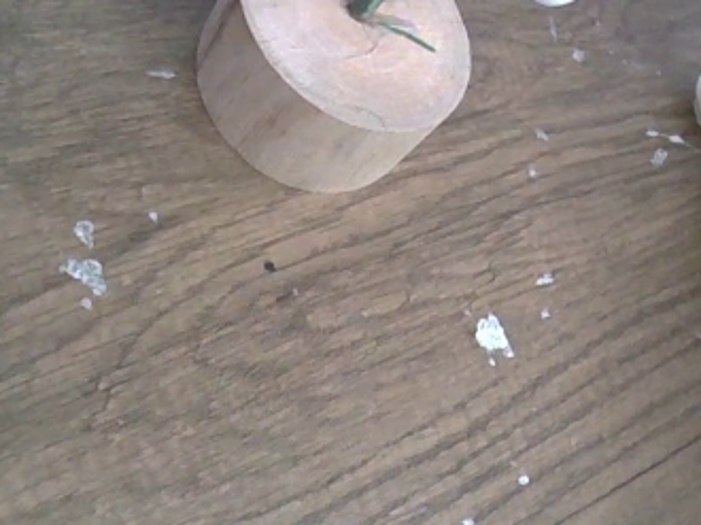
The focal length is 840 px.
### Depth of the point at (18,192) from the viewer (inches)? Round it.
approx. 11 in

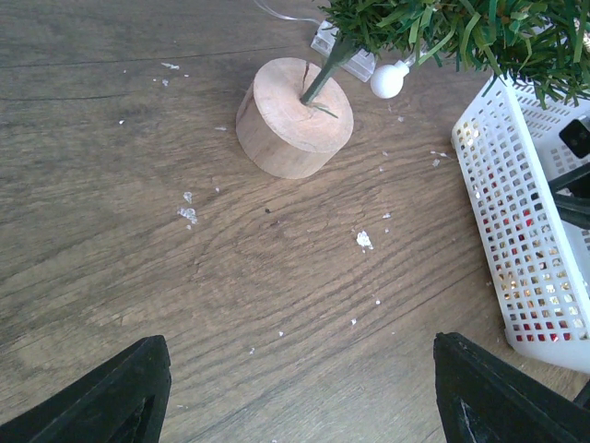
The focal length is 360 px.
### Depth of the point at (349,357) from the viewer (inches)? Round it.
approx. 12 in

